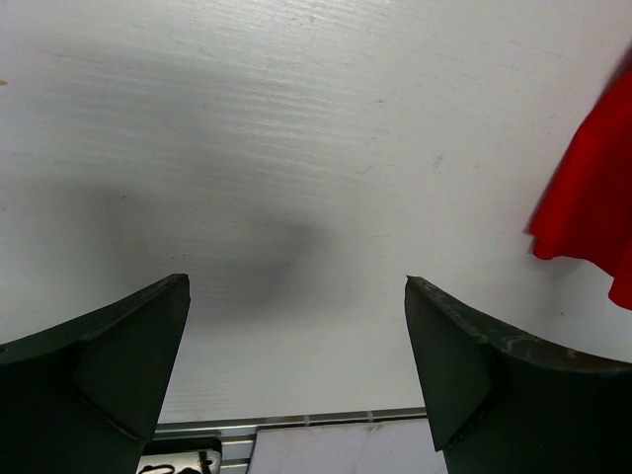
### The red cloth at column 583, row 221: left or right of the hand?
Pretty sure it's right.

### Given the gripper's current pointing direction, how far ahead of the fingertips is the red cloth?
Estimated 84 millimeters.

